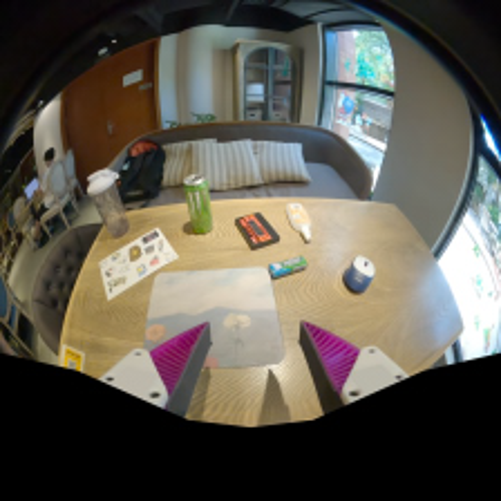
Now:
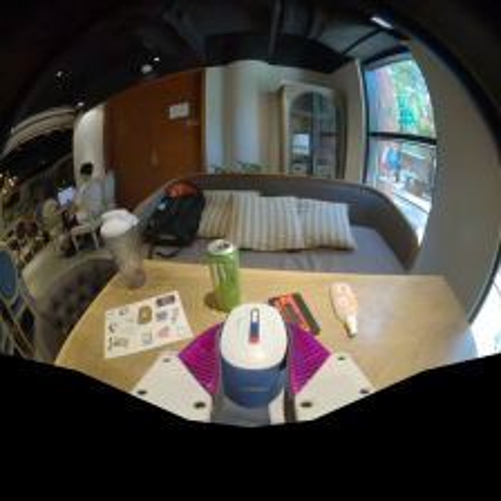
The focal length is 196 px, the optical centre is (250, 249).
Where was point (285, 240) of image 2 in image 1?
[244, 178]
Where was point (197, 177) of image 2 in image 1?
[156, 134]
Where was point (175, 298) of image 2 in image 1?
[158, 233]
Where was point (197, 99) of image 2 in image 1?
[151, 64]
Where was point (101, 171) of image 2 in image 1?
[61, 152]
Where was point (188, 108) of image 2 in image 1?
[142, 74]
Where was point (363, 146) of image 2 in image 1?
[318, 93]
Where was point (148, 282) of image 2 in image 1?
[132, 228]
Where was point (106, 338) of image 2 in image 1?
[105, 283]
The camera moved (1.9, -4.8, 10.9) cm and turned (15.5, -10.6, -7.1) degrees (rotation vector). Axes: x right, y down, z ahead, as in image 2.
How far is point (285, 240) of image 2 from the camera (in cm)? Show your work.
Same point in image 1: (244, 178)
Lens distortion: small
Corrected for the turn = (244, 178) rotated by (-15.5, 10.6, 7.1) degrees = (285, 235)
Disparity in y = 235 - 240 = -5 px, too small to triangulate
Estimated depth ≈ 110.2 cm
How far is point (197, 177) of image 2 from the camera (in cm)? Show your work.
Same point in image 1: (156, 134)
Lens distortion: too large to triangulate
Estimated depth ≈ 149.2 cm
